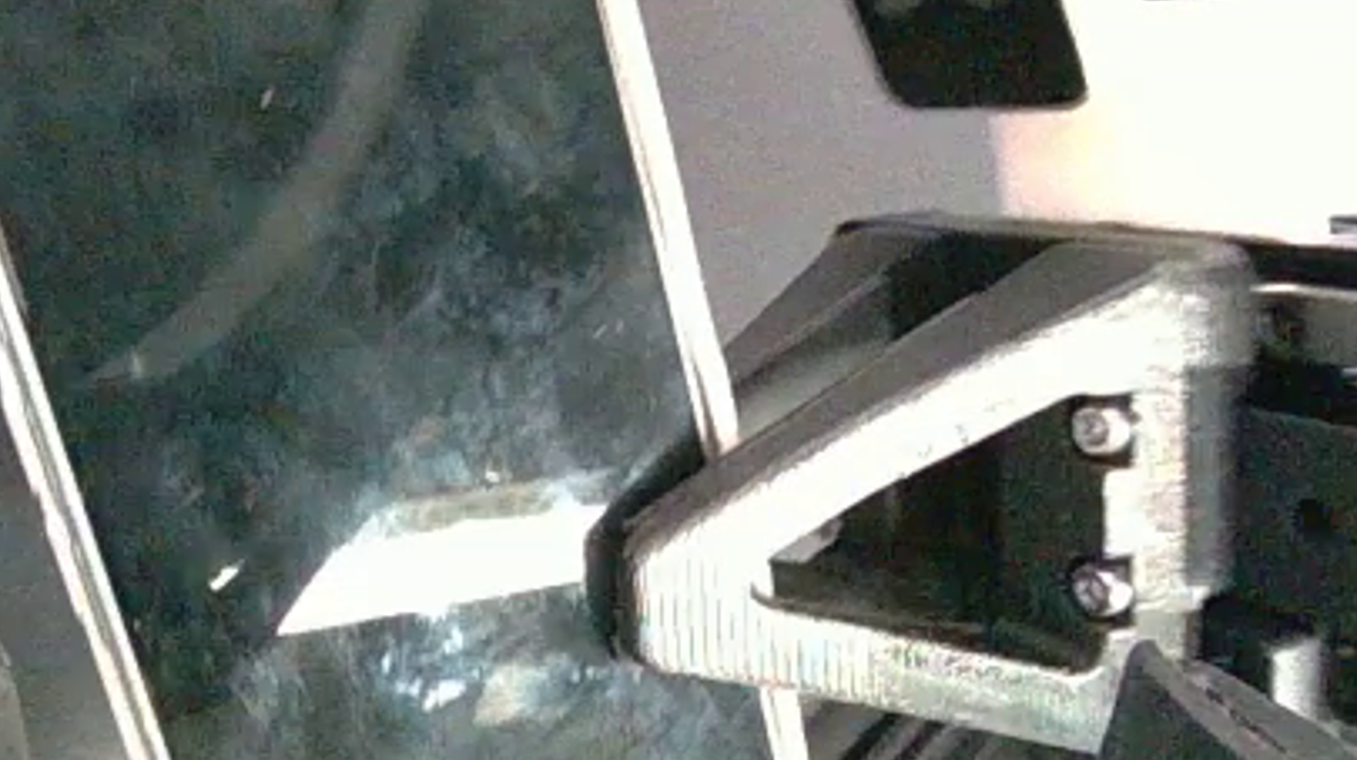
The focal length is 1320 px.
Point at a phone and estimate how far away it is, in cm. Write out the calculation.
Location: (289, 122)
Edge pixels: (56, 550), (723, 388)
Span in pixels = sqrt((723 - 56)^2 + (550 - 388)^2) = 686 px
Real span ≈ 7.7 cm
Distance from the camera = focal length * real span / span in pixels = 1320 * 7.7 / 686 = 14.8 cm
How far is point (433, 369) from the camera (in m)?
0.14
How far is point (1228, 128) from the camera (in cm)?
70.6
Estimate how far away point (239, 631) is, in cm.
13.7
